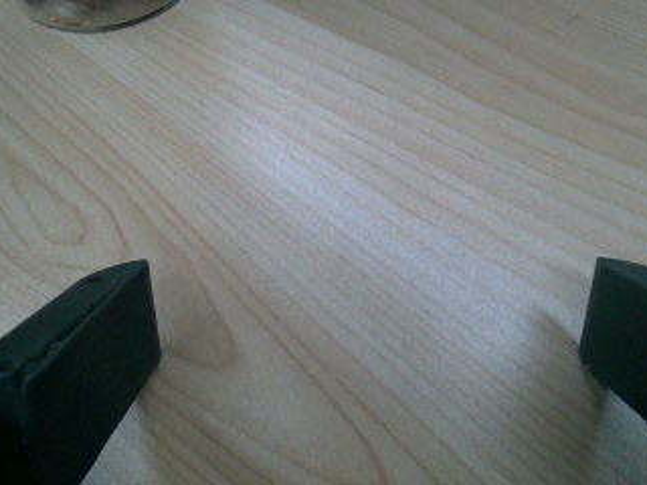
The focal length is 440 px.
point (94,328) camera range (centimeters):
6.6
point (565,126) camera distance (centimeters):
12.4
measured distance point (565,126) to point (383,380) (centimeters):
9.0
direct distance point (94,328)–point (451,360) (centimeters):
7.0
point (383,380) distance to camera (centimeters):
9.3
